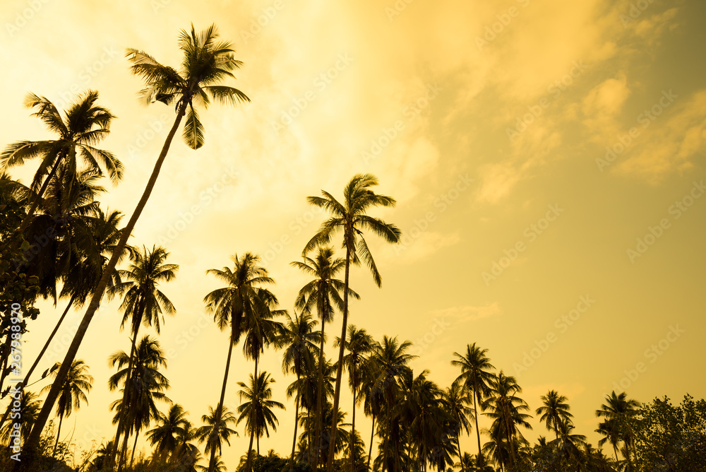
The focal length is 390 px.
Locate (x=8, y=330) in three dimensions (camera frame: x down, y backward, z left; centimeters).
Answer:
(194, -804, 710)

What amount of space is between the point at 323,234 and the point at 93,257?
12356mm

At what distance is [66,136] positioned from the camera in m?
17.3

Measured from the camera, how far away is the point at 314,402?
39.2m

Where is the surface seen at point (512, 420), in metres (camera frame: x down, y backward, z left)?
(23.07, -48.97, -19.97)

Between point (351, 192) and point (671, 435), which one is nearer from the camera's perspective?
point (671, 435)

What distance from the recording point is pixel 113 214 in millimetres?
26750

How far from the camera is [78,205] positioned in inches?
807

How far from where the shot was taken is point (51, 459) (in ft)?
46.1

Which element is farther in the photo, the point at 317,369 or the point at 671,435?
the point at 317,369

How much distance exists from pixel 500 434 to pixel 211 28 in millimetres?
56366

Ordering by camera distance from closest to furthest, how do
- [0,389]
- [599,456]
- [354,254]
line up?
[0,389] → [354,254] → [599,456]

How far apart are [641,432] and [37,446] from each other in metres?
24.9

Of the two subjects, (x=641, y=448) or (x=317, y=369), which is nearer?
(x=641, y=448)

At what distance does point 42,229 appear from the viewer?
18.3 meters

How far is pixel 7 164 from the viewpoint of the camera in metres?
15.6

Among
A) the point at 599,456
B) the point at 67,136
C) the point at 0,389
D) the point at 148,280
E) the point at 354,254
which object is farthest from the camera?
the point at 599,456

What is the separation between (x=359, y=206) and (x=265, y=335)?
14.5 metres

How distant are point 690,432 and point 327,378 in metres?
29.2

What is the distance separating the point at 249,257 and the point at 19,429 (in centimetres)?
2080

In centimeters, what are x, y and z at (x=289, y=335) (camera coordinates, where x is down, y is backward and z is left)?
(917, -3581, 580)

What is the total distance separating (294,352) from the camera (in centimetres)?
3444

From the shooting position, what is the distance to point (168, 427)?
4991cm
